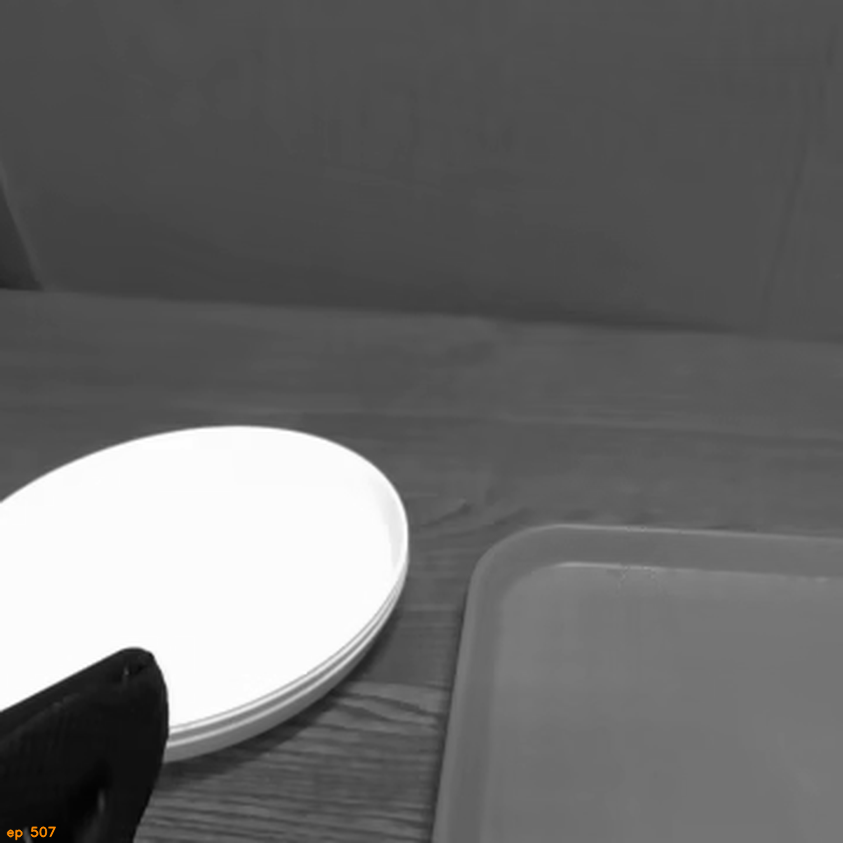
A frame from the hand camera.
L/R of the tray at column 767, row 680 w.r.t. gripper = right
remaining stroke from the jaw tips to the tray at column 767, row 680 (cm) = 16.0
